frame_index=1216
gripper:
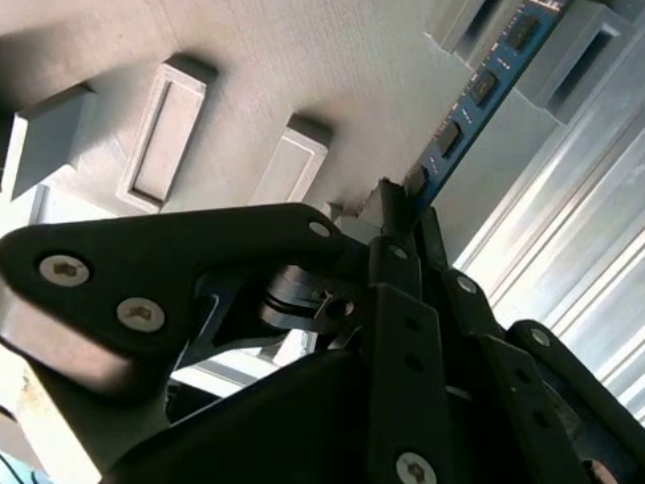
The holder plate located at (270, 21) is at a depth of 7.3 inches.
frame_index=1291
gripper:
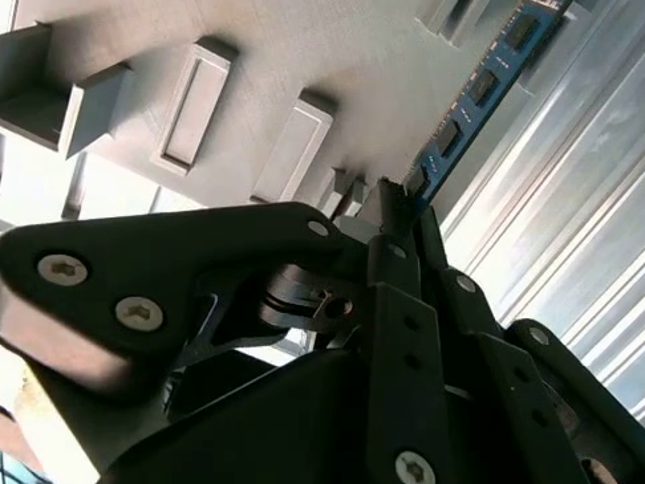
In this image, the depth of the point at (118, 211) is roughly 11.1 inches.
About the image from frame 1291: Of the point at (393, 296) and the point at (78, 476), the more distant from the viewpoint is the point at (393, 296).
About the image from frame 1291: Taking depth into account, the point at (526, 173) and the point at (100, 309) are 8.7 inches apart.
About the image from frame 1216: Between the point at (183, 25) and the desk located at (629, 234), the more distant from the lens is the desk located at (629, 234).
